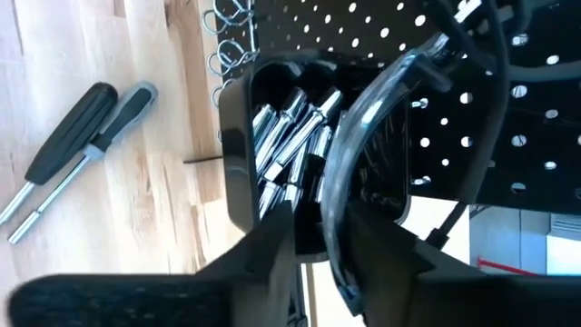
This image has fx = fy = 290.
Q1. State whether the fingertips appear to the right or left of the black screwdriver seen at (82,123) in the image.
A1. right

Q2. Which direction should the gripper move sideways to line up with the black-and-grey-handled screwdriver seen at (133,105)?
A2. left

